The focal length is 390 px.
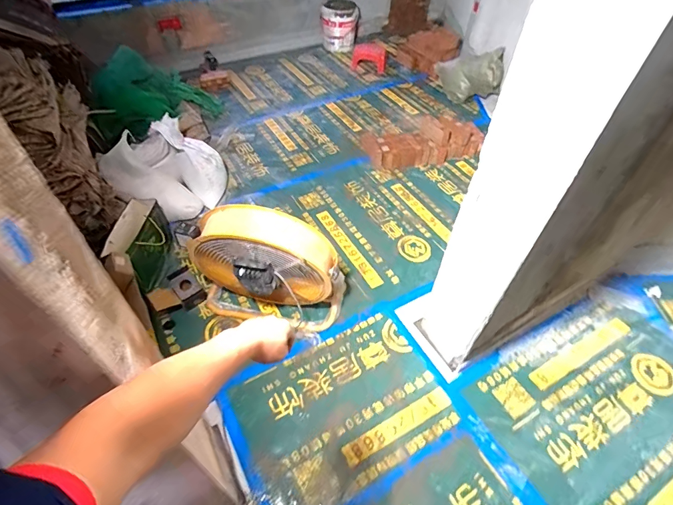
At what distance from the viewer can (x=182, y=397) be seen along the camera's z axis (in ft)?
1.309

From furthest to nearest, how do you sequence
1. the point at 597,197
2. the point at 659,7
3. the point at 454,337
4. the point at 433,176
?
the point at 433,176, the point at 454,337, the point at 597,197, the point at 659,7

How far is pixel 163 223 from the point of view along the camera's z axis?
181.0 centimetres

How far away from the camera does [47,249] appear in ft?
1.363

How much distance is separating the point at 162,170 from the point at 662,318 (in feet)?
7.895

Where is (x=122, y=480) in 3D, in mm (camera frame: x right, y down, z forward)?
(-178, 189, 322)

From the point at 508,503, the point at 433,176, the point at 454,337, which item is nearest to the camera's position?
the point at 508,503

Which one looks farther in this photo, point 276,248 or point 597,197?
point 276,248

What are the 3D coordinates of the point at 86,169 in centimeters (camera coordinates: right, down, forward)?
(-102.2, -34.0, 158.5)

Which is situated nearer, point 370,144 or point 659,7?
point 659,7

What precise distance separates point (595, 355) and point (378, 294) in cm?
91.8

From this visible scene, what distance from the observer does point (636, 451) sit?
1.330m

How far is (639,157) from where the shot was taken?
0.970 meters

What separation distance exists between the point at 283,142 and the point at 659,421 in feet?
7.682

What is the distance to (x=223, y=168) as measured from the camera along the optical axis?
214.9 centimetres

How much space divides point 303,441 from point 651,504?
3.779 ft

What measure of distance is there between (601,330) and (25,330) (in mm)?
1940

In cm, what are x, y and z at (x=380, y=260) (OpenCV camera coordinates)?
(22.0, 4.1, 192.1)

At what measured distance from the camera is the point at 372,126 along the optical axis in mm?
2786

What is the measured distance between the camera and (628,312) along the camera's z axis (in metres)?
1.708

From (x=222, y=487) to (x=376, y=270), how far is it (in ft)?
3.718

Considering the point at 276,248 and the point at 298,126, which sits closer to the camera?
the point at 276,248

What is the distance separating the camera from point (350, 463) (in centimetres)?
130.6
